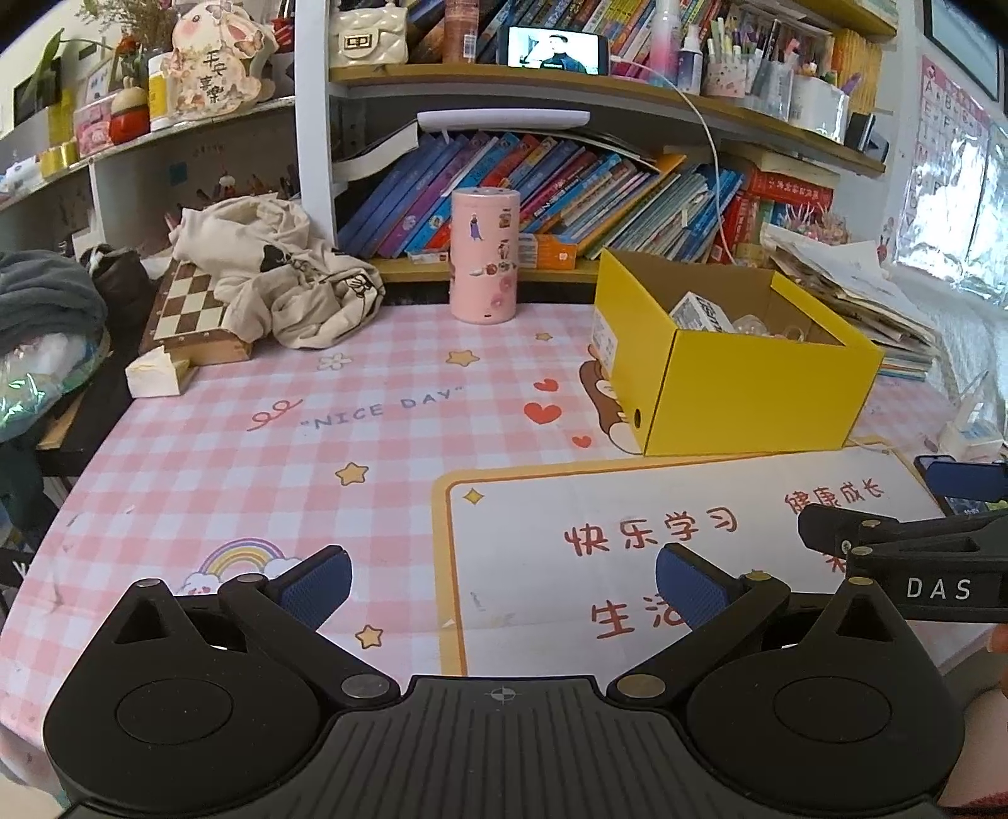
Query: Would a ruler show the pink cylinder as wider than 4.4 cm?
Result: Yep.
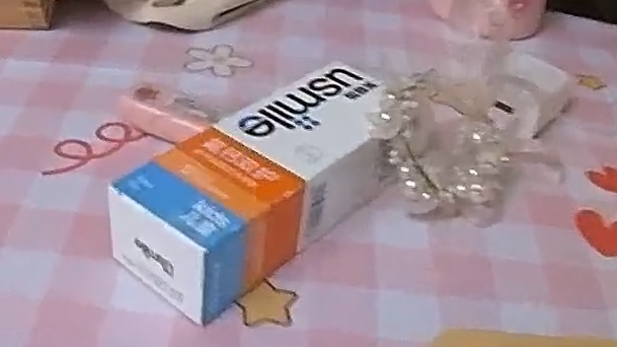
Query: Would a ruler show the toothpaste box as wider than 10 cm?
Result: Nope.
